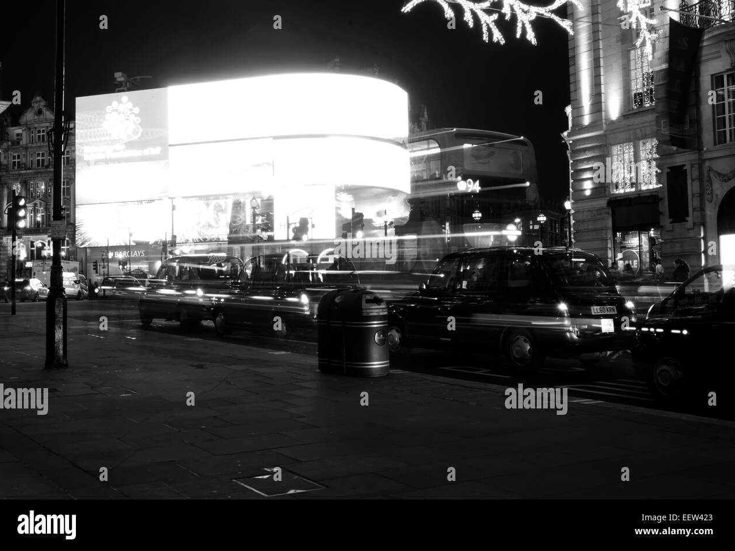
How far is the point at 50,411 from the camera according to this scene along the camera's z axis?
302 inches

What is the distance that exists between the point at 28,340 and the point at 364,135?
31.9 meters

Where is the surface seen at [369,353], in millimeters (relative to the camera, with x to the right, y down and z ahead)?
(27, 1055, 10055)

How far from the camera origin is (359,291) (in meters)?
10.2

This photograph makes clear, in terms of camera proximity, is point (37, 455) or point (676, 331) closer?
point (37, 455)

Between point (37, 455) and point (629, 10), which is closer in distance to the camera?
point (37, 455)

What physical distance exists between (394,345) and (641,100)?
18.6m

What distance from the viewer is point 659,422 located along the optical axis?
7.04m

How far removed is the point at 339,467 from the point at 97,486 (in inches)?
65.8

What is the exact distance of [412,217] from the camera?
21.8m

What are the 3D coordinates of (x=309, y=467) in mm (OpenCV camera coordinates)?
(-428, 1410, 5440)

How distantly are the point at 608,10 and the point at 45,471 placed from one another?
1070 inches

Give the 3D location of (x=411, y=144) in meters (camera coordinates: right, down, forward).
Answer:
(1.59, -4.71, 26.65)

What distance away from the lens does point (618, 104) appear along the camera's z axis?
27.8 meters

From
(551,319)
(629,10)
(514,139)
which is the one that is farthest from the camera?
(629,10)

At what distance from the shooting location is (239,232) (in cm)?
4588

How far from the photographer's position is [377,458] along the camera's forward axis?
5.69m

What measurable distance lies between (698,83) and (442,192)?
1032 centimetres

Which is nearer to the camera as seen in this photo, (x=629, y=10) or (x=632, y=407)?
(x=632, y=407)

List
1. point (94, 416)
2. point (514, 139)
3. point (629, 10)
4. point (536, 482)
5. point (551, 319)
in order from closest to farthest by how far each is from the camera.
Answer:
point (536, 482) → point (94, 416) → point (551, 319) → point (514, 139) → point (629, 10)

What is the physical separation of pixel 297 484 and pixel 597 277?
7.57 meters

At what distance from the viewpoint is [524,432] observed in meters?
6.62

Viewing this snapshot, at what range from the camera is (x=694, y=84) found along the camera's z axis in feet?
81.1
